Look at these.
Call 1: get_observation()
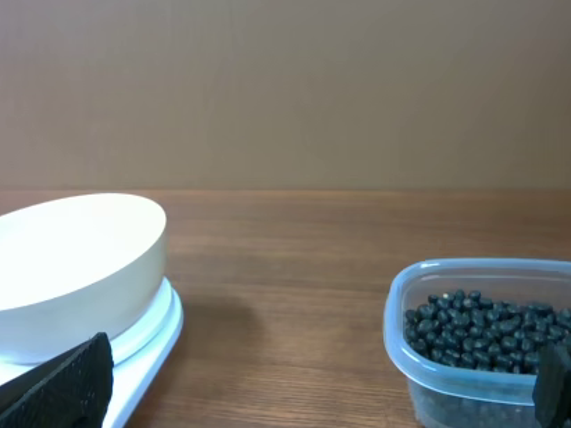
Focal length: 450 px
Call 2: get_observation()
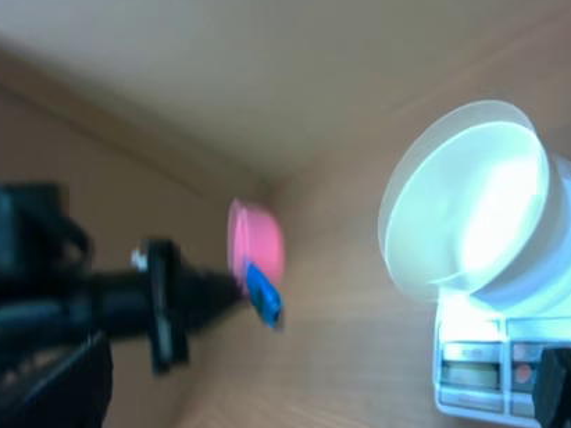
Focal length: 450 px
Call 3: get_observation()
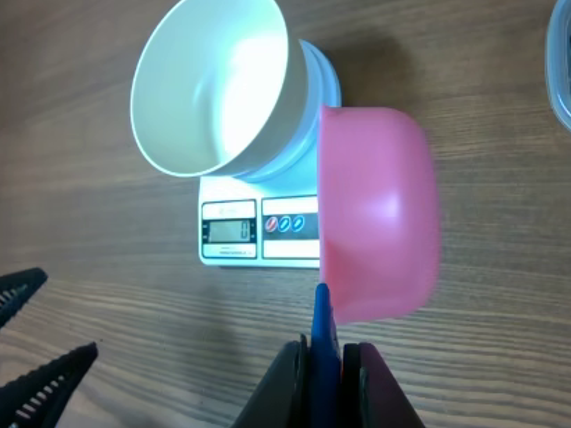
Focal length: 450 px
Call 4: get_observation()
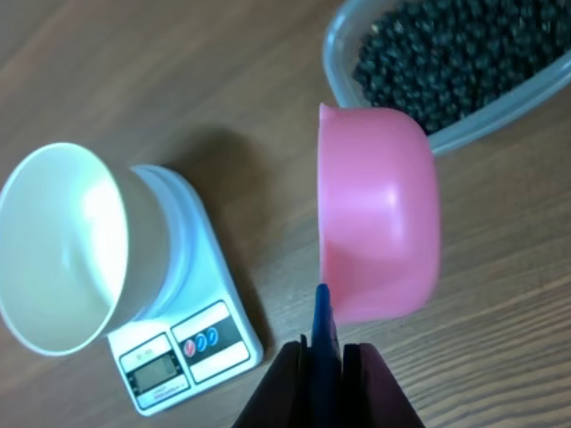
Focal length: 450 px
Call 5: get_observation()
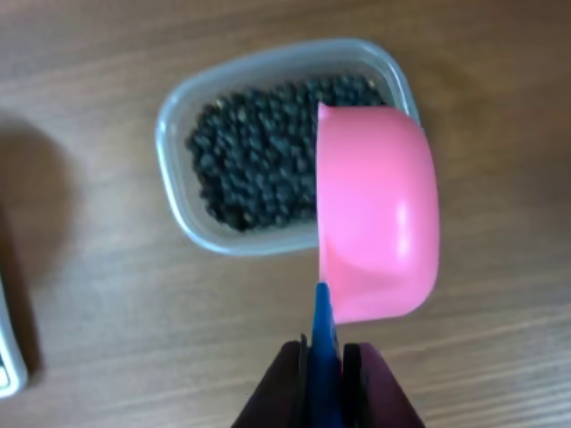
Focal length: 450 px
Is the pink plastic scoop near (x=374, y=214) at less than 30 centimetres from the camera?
Yep.
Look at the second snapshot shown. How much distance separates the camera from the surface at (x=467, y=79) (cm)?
Estimated at 62.4 centimetres.
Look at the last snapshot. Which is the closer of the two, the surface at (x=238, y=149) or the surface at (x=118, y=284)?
the surface at (x=238, y=149)
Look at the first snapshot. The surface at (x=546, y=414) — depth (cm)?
About 9.1 centimetres from the camera.
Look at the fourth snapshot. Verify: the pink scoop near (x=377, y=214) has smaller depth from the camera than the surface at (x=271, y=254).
Yep.
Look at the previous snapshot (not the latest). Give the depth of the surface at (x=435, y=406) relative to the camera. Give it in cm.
I'd estimate 31.9 centimetres.
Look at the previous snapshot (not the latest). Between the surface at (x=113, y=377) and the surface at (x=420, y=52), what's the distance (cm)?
The distance is about 43.2 centimetres.
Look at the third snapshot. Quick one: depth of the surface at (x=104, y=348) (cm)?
The surface at (x=104, y=348) sits about 54.6 centimetres away.
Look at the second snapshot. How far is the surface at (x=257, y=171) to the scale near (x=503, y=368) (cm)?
Best guess: 85.6 centimetres.
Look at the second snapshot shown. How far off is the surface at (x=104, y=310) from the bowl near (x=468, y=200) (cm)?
Best guess: 33.3 centimetres.
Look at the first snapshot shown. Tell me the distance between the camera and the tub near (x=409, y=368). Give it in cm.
That's 24.8 centimetres.
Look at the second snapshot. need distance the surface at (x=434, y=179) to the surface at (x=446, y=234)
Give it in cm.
It comes to 5.6 centimetres.
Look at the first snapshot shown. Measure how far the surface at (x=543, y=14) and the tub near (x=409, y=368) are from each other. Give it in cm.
Roughly 45.0 centimetres.
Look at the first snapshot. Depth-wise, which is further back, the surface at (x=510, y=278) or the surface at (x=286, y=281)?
The surface at (x=286, y=281) is further away.
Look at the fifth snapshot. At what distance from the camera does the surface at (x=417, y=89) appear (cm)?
It's about 33.3 centimetres away.
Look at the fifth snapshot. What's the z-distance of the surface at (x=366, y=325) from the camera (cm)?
It's about 34.5 centimetres away.
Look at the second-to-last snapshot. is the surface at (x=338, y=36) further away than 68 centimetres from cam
Nope.
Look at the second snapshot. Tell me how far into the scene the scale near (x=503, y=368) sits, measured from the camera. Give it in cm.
The camera is 35.0 centimetres from the scale near (x=503, y=368).
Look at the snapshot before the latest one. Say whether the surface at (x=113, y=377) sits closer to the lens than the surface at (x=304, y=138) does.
Nope.
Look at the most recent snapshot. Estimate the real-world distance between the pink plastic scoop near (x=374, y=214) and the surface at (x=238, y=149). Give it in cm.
I get 18.7 centimetres.
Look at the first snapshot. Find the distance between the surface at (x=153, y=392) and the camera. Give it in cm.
34.9 centimetres or so.
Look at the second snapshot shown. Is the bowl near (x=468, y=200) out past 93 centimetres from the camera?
Nope.
